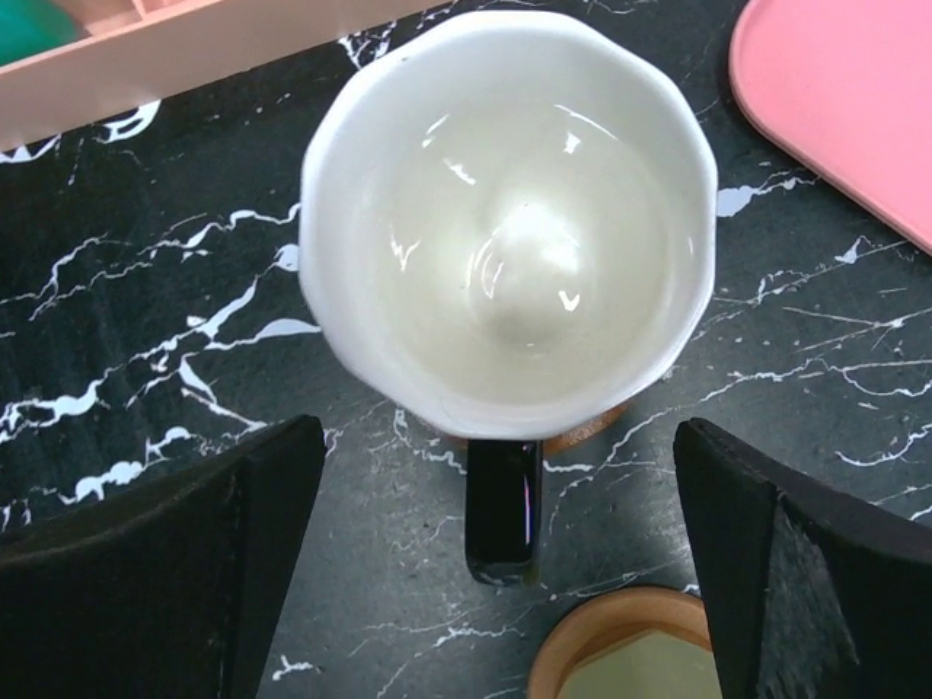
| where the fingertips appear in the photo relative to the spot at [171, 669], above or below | Above |
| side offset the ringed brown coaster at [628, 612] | Right 1.8in |
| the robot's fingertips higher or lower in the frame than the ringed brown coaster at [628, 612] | Higher |
